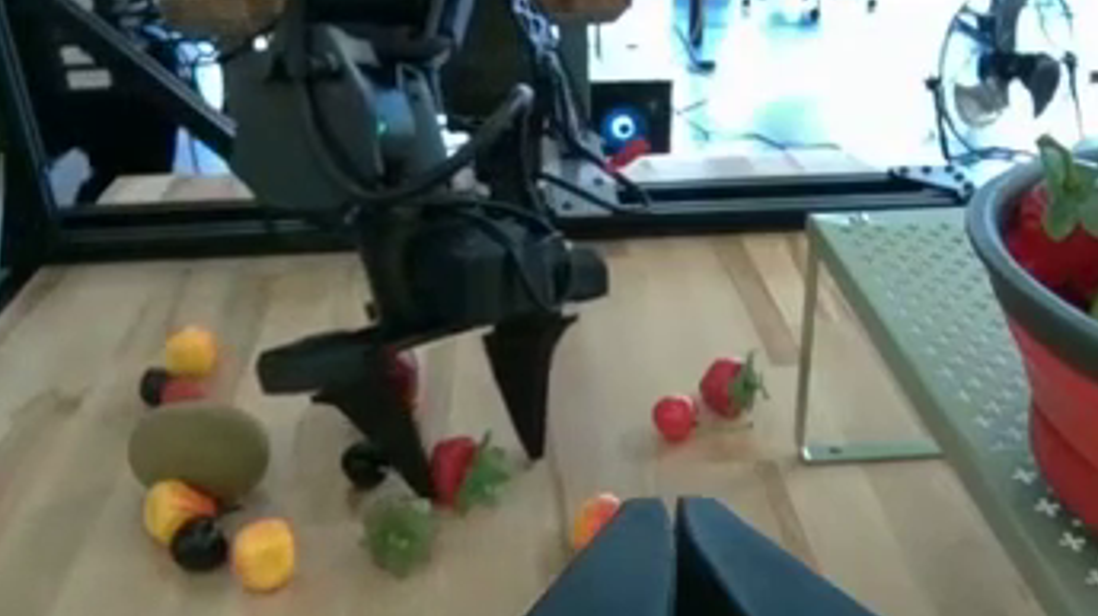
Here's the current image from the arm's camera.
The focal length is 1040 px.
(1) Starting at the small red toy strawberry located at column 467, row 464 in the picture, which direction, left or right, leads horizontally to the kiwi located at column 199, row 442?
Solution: Left
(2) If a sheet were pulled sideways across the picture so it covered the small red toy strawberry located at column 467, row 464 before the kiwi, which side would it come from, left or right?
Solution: Right
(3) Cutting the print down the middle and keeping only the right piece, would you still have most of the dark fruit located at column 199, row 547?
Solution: No
